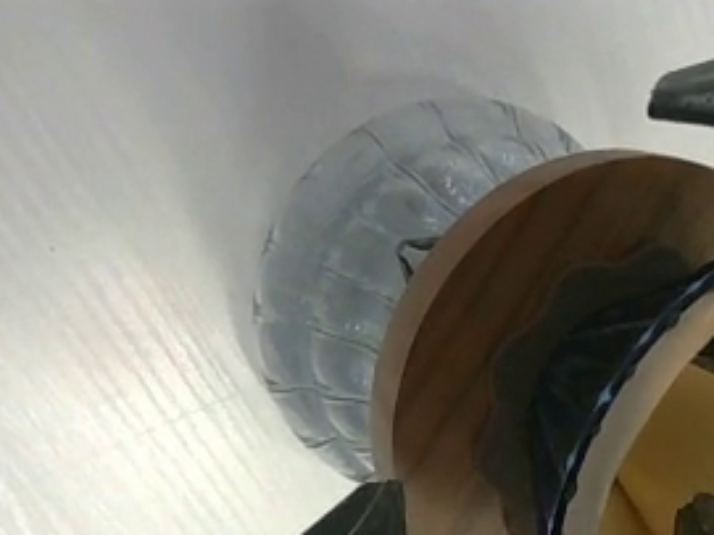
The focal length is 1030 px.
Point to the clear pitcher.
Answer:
(335, 270)

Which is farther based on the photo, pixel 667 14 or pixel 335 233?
pixel 667 14

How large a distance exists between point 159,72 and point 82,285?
55 millimetres

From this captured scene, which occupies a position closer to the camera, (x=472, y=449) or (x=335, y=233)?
(x=472, y=449)

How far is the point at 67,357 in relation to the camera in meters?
0.27

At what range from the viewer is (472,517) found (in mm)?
185

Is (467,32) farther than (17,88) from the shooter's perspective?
Yes

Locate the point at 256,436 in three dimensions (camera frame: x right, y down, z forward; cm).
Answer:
(-2.7, 4.7, 28.9)

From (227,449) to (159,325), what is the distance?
0.04m

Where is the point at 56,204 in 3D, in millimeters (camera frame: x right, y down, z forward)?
(-69, -14, 259)

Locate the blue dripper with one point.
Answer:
[562,507]

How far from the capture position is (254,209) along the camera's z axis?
0.28 m

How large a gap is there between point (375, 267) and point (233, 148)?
4.8 cm

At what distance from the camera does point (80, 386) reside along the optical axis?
0.27 metres

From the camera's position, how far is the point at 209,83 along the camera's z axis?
10.42 inches

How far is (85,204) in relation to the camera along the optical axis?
0.857ft

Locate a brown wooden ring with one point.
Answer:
(462,375)

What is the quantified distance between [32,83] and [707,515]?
0.614 feet

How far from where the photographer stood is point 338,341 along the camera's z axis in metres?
0.27

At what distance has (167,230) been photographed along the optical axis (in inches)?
10.59
